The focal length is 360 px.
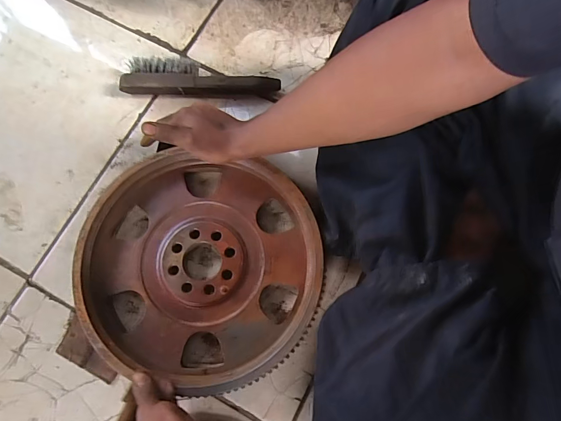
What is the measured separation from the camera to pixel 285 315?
0.486 m

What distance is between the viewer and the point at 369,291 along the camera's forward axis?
41.6 cm

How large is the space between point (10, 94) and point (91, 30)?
0.522 feet

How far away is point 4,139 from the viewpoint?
0.533 metres

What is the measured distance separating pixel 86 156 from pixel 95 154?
0.013 meters

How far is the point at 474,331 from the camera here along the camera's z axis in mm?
355

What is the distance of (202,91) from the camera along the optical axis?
1.786 feet

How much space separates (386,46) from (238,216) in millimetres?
286

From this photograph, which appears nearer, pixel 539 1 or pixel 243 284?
pixel 539 1

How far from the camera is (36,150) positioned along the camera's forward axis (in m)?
0.533

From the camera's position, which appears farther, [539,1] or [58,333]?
[58,333]

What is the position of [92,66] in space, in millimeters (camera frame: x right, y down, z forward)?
(-295, -227, 566)

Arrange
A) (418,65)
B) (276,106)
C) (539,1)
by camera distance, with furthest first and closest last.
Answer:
(276,106), (418,65), (539,1)

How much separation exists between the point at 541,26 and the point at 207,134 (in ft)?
1.081

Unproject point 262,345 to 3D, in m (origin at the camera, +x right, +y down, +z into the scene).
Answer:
(-0.023, 0.169, 0.451)

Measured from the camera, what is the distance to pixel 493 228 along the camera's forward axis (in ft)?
1.394

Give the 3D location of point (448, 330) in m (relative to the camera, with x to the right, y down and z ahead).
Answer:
(0.165, 0.118, 0.353)

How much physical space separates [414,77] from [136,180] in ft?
1.201

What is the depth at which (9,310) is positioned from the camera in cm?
48.1

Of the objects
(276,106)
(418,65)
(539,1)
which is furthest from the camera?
(276,106)

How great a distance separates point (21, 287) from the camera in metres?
0.489

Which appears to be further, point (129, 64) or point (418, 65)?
point (129, 64)
